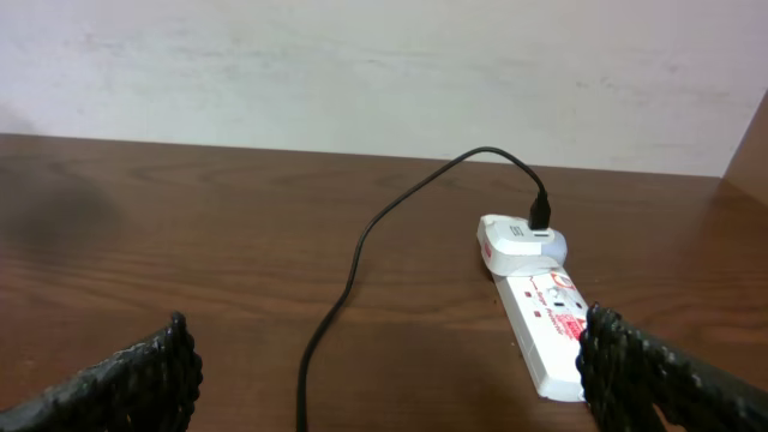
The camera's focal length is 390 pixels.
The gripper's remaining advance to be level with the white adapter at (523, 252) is 21.5 centimeters.
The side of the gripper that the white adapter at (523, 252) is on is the right.
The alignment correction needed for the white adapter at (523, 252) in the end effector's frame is 12.0 centimeters right and 9.5 centimeters down.
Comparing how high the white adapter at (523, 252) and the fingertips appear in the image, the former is higher.
